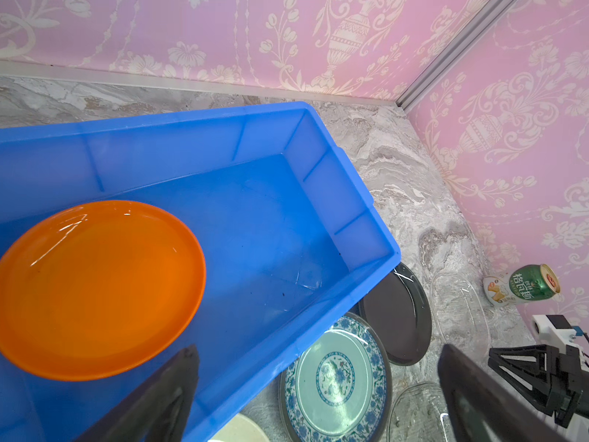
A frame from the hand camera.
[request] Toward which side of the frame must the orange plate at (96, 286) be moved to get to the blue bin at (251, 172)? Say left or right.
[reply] Right.
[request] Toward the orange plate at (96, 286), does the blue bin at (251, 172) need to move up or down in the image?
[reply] Down.
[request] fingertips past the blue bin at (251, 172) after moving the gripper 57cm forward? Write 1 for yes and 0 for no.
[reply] 1
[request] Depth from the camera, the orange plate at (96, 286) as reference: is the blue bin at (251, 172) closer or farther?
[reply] Farther.
